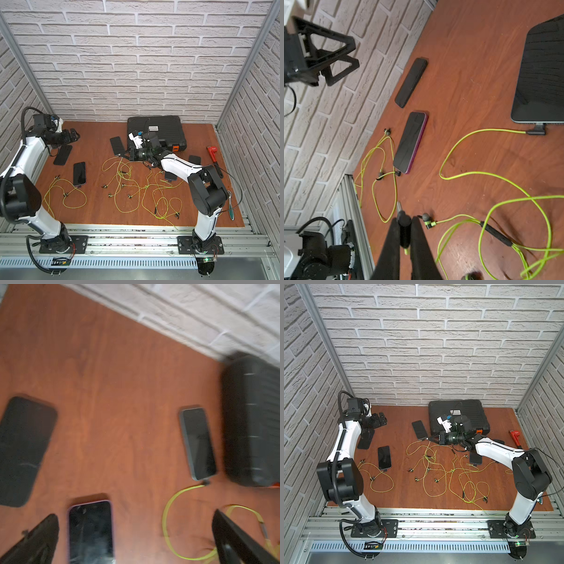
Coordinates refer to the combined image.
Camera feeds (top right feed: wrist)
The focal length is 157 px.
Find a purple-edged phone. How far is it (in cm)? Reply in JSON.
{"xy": [412, 143], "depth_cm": 37.7}
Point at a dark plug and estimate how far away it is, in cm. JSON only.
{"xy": [401, 214], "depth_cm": 8.8}
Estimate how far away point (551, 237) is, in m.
0.162
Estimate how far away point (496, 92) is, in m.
0.257
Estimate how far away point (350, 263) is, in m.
0.414
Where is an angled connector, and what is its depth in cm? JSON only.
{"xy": [536, 130], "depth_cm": 19.5}
